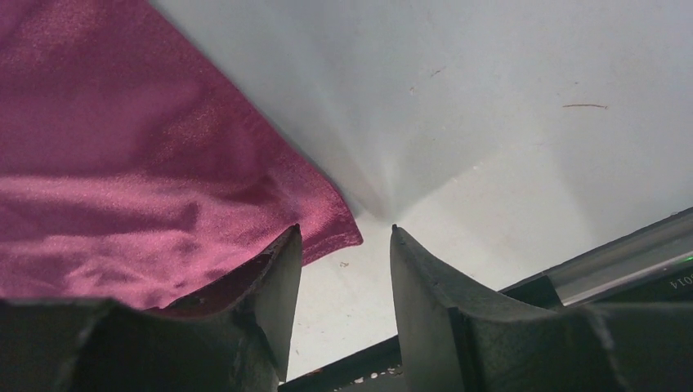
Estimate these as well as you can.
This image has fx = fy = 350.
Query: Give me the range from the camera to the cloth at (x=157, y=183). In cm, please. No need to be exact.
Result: 14
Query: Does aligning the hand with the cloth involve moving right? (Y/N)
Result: N
